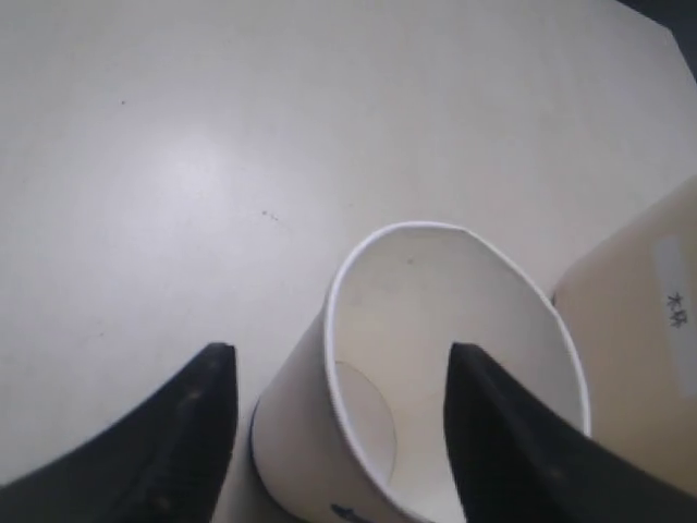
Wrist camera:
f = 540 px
What about the white paper cup located at (350, 441), within 40 mm of the jaw tips? Return a boolean. true
